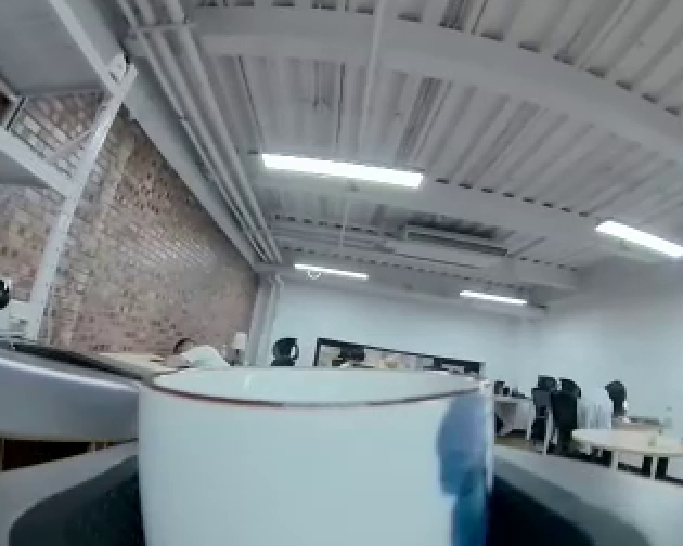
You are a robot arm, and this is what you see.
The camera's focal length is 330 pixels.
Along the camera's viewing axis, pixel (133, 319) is 7.5 feet out.
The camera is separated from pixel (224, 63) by 6.9 feet.
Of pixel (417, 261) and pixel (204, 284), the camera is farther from pixel (417, 261).
